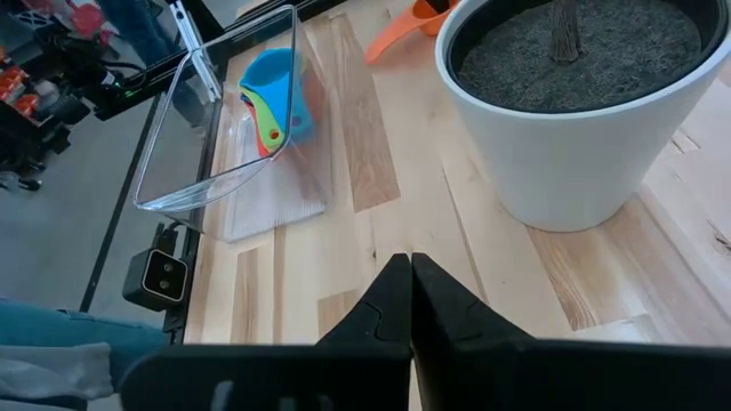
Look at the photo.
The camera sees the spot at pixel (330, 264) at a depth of 328 mm.
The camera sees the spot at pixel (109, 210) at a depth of 2110 mm.
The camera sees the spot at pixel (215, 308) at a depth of 348 mm.
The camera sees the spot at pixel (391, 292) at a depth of 79 mm.
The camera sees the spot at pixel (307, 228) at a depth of 361 mm.
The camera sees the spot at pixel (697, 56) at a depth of 165 mm.
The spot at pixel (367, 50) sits 490 mm from the camera.
